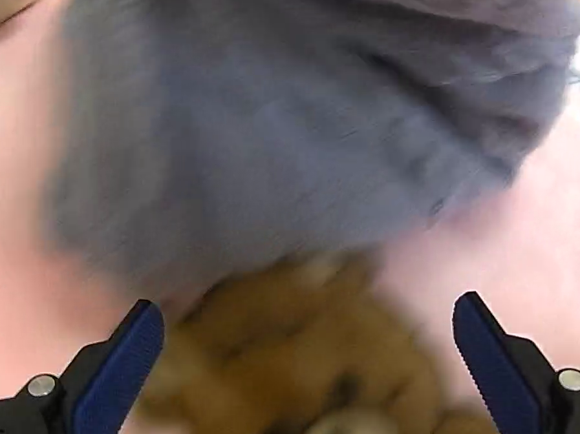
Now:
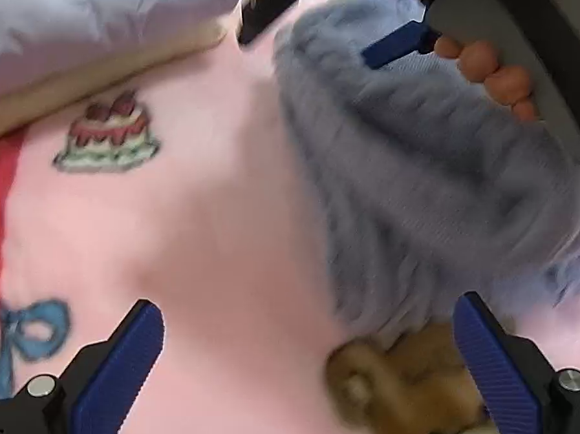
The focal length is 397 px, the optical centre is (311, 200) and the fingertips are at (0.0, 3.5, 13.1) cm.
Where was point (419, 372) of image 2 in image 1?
[238, 341]
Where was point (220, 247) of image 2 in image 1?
[24, 229]
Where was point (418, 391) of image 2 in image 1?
[236, 370]
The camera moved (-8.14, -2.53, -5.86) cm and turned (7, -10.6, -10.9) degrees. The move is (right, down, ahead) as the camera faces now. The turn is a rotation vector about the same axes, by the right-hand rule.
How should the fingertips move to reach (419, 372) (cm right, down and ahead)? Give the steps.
Same point in image 1: (238, 341)
Lens distortion: too large to triangulate
Depth by eye ≈ 21.2 cm
Right of the camera ≈ 6.4 cm
Down from the camera ≈ 10.1 cm
Offset = (right, down, depth) - fingertips = (6.4, 10.1, 21.2) - (0.0, 3.5, 13.1) = (6.4, 6.6, 8.1) cm
Between the fingers? no
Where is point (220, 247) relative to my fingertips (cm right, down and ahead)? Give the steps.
Same point in image 1: (24, 229)
Lens distortion: too large to triangulate
Depth by eye ≈ 25.6 cm
Right of the camera = (x - centre x) * depth / focal length = (220 - 311) * 25.6 / 397 = -5.9 cm
Down from the camera = (y - centre y) * depth / focal length = (247 - 200) * 25.6 / 397 = 3.0 cm
Offset = (right, down, depth) - fingertips = (-5.9, 3.0, 25.6) - (0.0, 3.5, 13.1) = (-5.9, -0.5, 12.5) cm
Between the fingers? no
